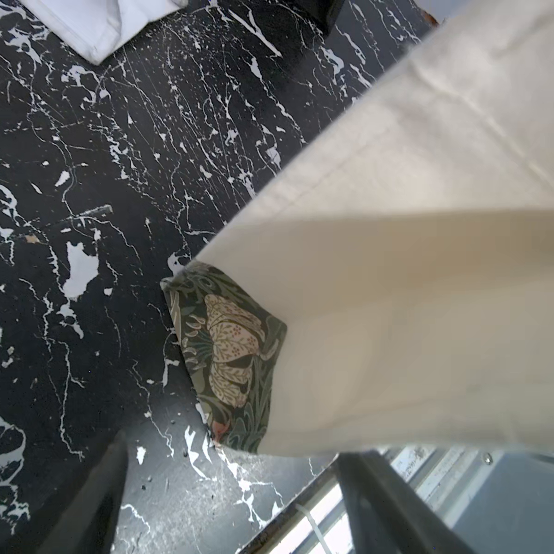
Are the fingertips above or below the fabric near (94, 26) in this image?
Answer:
Below
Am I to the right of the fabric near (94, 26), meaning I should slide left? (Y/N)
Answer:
Y
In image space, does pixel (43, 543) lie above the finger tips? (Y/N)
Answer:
N
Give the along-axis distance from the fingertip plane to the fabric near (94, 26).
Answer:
Around 282 mm
